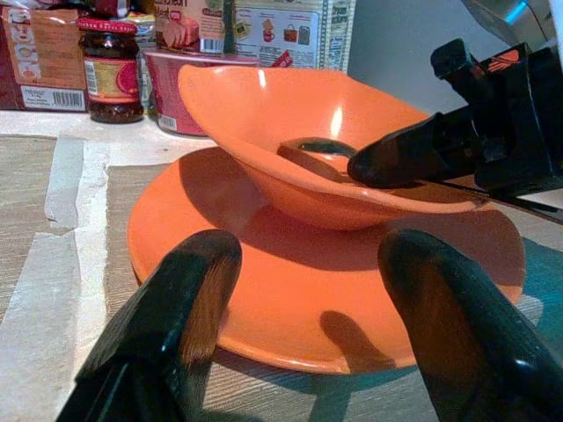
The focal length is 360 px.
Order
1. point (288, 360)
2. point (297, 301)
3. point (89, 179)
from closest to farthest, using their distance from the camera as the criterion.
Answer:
point (288, 360) → point (297, 301) → point (89, 179)

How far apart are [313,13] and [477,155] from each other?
0.992 feet

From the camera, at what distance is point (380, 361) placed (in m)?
0.124

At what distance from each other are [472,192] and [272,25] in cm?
32.9

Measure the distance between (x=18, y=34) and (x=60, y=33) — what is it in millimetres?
37

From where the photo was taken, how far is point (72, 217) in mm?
212

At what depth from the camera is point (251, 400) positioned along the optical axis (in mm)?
122

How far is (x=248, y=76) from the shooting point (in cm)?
25.5

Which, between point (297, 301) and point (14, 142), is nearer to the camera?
point (297, 301)

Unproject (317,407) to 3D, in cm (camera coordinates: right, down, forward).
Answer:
(1.1, 6.9, 12.4)

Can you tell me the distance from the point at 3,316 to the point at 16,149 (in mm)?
208

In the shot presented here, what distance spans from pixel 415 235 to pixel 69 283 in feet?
0.500

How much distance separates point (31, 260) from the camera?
0.174 metres

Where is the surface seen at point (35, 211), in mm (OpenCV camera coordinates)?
(-151, 1, 214)

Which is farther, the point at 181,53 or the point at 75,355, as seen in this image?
the point at 181,53

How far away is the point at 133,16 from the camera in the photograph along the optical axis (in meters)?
0.390

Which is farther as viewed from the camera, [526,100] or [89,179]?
[89,179]

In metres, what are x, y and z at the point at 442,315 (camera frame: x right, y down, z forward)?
(0.031, 0.021, 0.071)

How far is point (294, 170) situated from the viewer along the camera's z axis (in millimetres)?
142

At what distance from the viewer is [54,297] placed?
0.154 m

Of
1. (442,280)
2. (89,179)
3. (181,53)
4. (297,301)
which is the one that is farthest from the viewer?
(181,53)

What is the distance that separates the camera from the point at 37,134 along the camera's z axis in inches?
13.10

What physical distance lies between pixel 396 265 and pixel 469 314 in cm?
3.3
